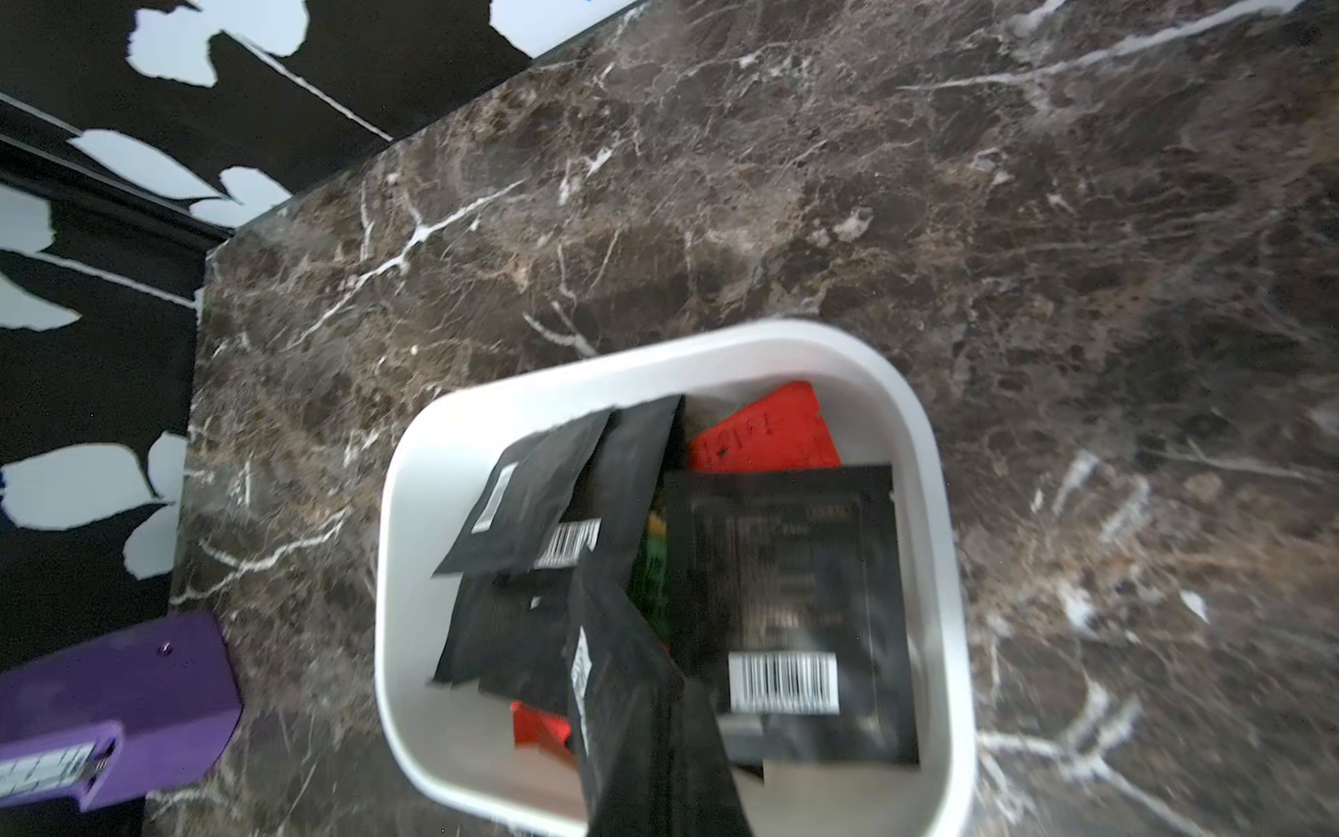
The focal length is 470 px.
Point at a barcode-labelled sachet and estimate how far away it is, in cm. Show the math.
Location: (778, 681)
Opposite edges: (729, 683), (837, 683)
Size in pixels = 837 − 729 = 108 px
True size ≈ 3.6 cm
Distance = focal length × true size / size in pixels = 470 × 3.6 / 108 = 15.7 cm
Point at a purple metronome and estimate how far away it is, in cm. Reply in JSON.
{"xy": [118, 713], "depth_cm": 33.5}
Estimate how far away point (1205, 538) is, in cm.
15.2
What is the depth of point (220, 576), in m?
0.421
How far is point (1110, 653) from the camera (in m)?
0.159
